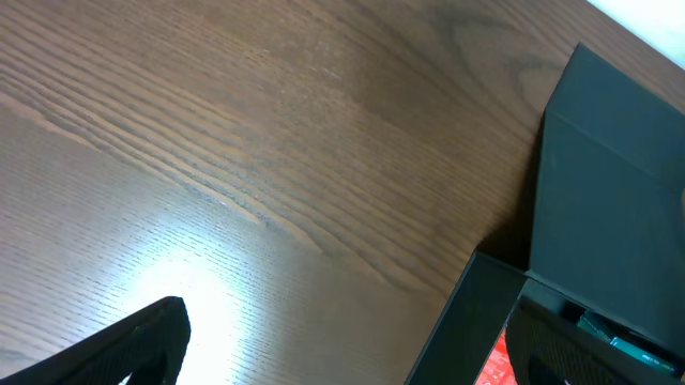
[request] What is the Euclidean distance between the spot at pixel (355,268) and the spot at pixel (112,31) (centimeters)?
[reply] around 30.1 cm
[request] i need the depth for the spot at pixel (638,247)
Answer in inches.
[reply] around 13.5 in
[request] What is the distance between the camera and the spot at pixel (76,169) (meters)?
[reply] around 0.297 m
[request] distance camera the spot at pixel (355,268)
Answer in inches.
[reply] around 13.5 in
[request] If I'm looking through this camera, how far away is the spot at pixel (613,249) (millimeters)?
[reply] around 327 mm
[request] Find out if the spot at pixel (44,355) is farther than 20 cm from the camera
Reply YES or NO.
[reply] YES
